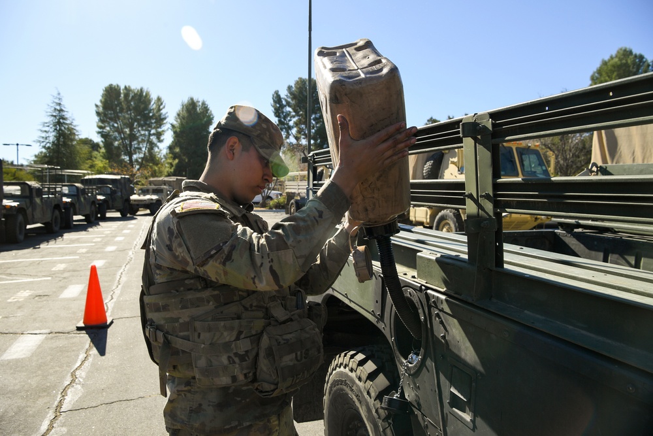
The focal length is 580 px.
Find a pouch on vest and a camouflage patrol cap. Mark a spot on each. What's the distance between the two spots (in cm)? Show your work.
Pouch on vest: pixel (287, 352), depth: about 142.4 cm
Camouflage patrol cap: pixel (257, 134), depth: about 148.1 cm
Difference across the image: about 54.7 cm
Depth difference = 148.1 - 142.4 = 5.7 cm
Distance = sqrt(difference across the image^2 + depth difference^2) = sqrt(54.7^2 + 5.7^2) = 55.0 cm
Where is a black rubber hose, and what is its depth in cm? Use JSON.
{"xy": [397, 287], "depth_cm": 146.0}
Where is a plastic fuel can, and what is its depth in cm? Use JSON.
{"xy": [365, 116], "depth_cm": 127.7}
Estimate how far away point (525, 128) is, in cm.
123.5
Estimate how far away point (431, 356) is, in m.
1.388
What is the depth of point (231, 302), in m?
1.418
